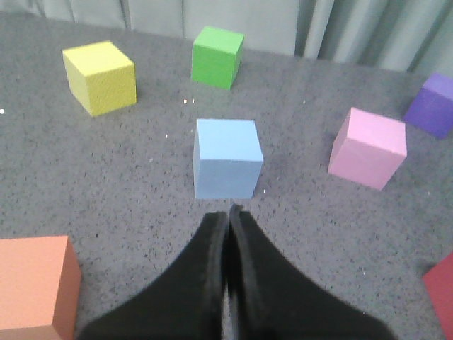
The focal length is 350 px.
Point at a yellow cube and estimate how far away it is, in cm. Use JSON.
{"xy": [99, 77], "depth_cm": 39.3}
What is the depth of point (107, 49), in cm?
42.4
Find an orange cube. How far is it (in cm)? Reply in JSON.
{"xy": [35, 283], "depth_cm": 21.7}
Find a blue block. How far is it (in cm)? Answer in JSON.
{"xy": [226, 158], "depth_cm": 31.7}
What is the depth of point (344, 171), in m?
0.40
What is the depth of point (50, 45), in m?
0.52
